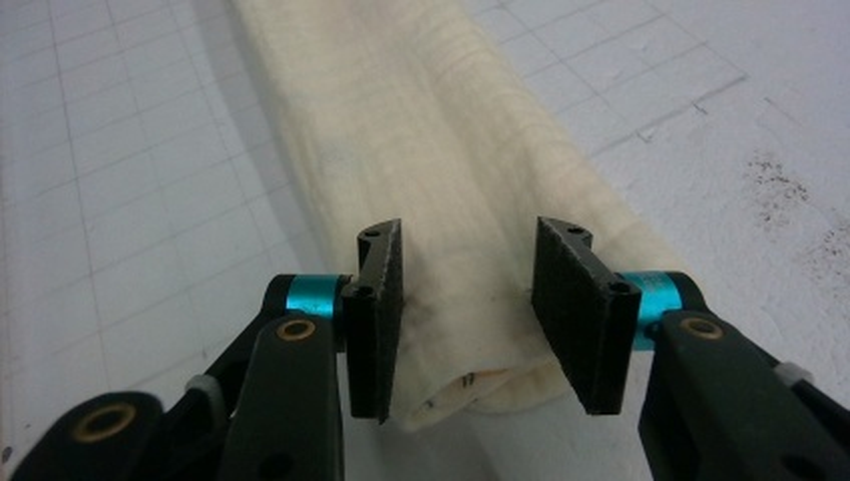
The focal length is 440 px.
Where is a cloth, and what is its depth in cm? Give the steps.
Location: (426, 145)
Edge pixels: (317, 230), (560, 130)
Size in the image = √((560 - 317)² + (230 - 130)²) = 263 px
Physical size ≈ 8.1 cm
Distance = focal length × physical size / size in the image = 440 × 8.1 / 263 = 13.6 cm
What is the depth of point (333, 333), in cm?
6.6
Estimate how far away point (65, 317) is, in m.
0.120
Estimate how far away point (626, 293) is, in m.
0.064
